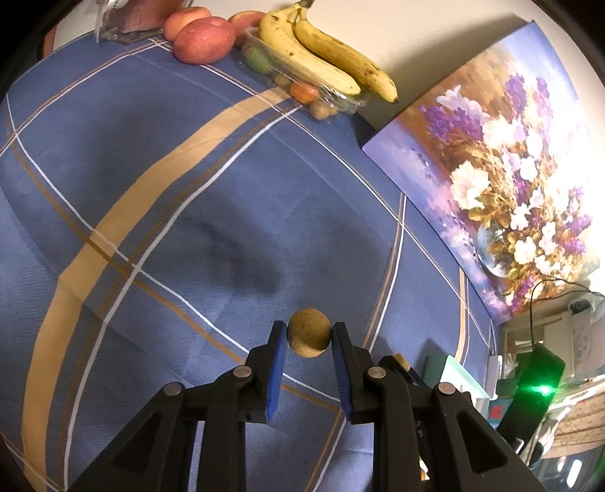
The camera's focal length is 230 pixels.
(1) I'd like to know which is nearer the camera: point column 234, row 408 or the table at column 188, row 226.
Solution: point column 234, row 408
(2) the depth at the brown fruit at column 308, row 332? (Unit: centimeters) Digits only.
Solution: 11.4
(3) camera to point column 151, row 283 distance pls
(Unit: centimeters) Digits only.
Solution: 12.3
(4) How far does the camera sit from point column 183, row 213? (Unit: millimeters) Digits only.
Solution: 145
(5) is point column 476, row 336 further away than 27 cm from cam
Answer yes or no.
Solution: yes
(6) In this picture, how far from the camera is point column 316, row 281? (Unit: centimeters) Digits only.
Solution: 19.2
